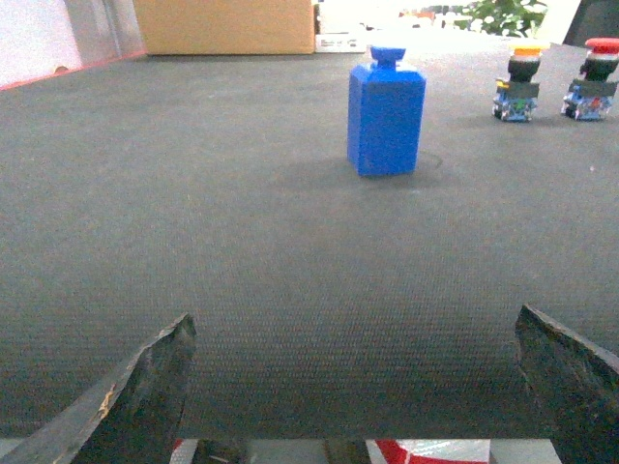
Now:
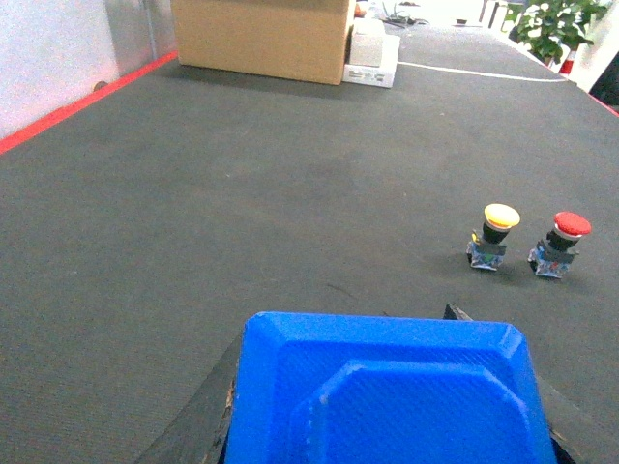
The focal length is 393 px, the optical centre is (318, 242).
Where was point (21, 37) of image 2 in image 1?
out of view
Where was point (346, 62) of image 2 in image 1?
[317, 32]
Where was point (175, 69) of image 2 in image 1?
[141, 57]
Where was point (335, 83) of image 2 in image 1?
[308, 52]
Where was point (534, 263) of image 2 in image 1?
[570, 110]
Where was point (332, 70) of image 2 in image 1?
[303, 37]
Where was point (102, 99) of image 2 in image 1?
[62, 74]
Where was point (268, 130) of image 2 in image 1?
[247, 76]
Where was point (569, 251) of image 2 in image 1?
[610, 79]
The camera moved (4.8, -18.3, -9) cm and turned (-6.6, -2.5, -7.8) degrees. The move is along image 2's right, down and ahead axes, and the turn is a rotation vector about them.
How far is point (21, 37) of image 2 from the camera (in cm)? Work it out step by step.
Same point in image 1: out of view, so can't triangulate
Depth ~ 68.7 cm
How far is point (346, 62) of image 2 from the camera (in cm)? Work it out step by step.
Same point in image 1: (317, 32)
Lens distortion: small
With the camera's turn undone = (317, 32) rotated by (6.6, 2.5, 7.8) degrees = (369, -28)
Parallax in y = -28 - 62 = -90 px
Pixels from centre = -28 - 242 = -270 px
Depth = (focal length * move down - pixels from centre * move ahead) / parallax = (393 * (-18.3) - (-270) * (-9)) / (-90) = (-7191.9 - 2430) / (-90) = -9621.9 / (-90) = 106.9 cm
